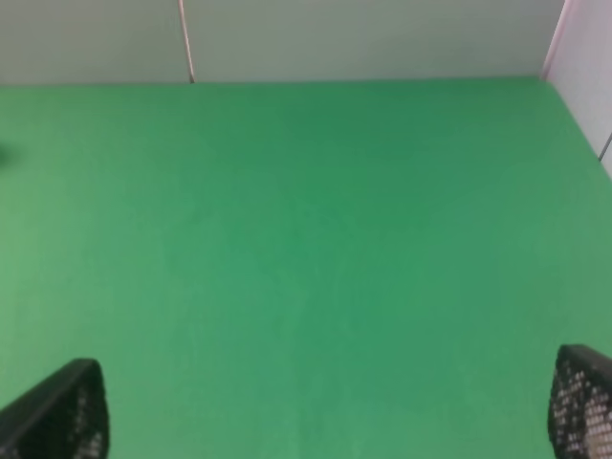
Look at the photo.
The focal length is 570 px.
Q: distance between the point at (587, 136) and the point at (360, 203) (centimetres)? Answer: ~25.2 centimetres.
Is the point at (587, 136) out past 30 centimetres from the camera? Answer: Yes.
Give me the range from the camera to the point at (359, 141). (in centimetres) Answer: ~58.0 centimetres.
i need the depth for the point at (438, 81)
(in centimetres) Answer: ~65.5 centimetres.
From the camera's viewpoint, is the point at (60, 77) closer in than the point at (360, 203)? Answer: No.
How far is the point at (317, 159) located from the point at (579, 102) (centimetres)? Answer: ~27.6 centimetres.
what depth is the point at (579, 102) at
(in centimetres) Answer: ~59.3 centimetres.
